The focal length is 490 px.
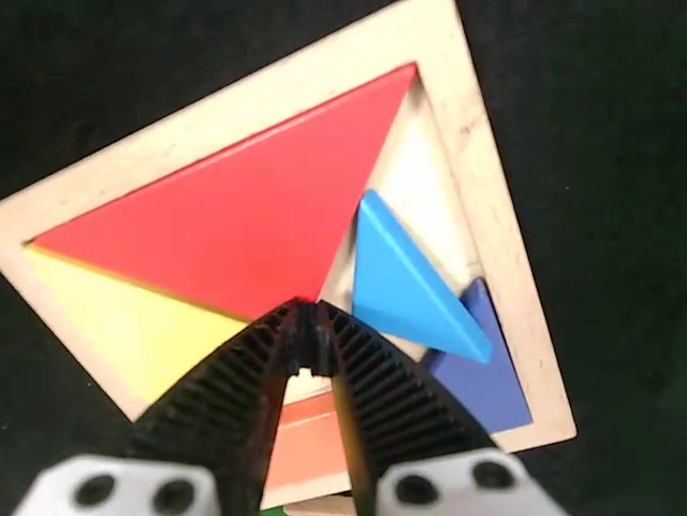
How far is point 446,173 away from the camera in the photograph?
0.416 ft

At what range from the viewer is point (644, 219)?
13.6 cm

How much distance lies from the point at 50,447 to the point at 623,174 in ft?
0.683

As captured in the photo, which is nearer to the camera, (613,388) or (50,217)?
(50,217)

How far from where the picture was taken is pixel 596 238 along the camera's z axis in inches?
5.46

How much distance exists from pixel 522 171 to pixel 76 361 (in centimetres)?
14.9

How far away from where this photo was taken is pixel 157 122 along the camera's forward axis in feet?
0.400

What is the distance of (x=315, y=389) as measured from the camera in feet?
0.511

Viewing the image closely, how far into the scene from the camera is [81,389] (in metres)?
0.165

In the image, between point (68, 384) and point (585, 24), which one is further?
point (68, 384)

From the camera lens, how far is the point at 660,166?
0.421ft

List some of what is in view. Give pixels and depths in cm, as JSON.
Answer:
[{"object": "light-blue triangle", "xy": [403, 280], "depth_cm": 12.8}, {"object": "tray", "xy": [496, 238], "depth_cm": 12.4}, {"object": "red triangle", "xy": [248, 205], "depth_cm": 12.6}, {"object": "yellow triangle", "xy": [130, 328], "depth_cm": 14.5}]

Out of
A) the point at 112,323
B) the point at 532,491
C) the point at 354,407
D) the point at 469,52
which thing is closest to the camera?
the point at 532,491

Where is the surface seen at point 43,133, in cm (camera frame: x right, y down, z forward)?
(-7.5, -3.0, 12.4)

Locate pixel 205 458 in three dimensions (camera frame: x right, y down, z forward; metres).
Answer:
(-0.022, 0.035, 0.082)

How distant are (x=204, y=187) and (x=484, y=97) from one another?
0.239ft

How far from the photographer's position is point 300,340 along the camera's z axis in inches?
4.88

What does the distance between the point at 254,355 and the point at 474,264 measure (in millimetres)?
68
